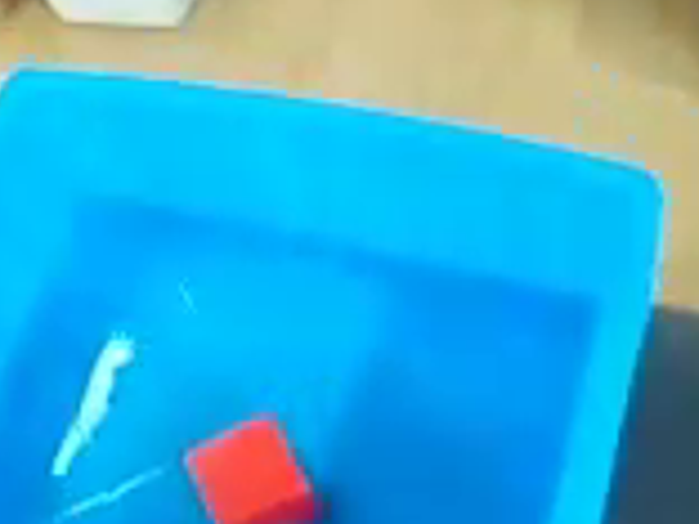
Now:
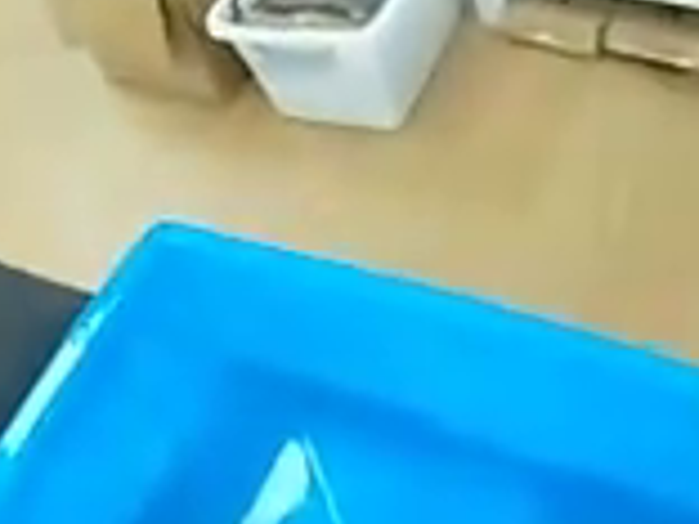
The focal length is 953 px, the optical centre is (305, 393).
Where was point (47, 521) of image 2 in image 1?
out of view
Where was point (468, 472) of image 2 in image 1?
[317, 268]
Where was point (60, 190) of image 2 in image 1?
out of view
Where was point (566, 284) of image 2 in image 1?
hidden
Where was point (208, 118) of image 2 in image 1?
out of view
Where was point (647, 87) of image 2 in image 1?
out of view
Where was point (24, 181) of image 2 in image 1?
out of view
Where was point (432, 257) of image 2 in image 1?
hidden
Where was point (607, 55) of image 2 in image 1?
out of view
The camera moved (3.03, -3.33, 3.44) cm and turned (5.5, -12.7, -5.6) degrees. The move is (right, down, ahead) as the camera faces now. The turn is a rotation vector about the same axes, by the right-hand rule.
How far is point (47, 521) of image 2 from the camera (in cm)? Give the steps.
In image 1: out of view, so can't triangulate
Depth by eye ≈ 29.7 cm
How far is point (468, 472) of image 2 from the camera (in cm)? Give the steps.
In image 1: (317, 268)
Lens distortion: small
Without the rotation = (317, 268) rotated by (-5.5, 12.7, 5.6) degrees = (539, 370)
Disparity in y = 370 − 472 = -102 px
Pixels from centre = 370 − 393 = -23 px
Depth = (focal length × move down − pixels from centre × move ahead) ÷ disparity = (953 × (-3.33) − (-23) × 3.44) ÷ (-102) = (-3173.49 − (-79.12)) ÷ (-102) = -3094.37 ÷ (-102) = 30.3 cm
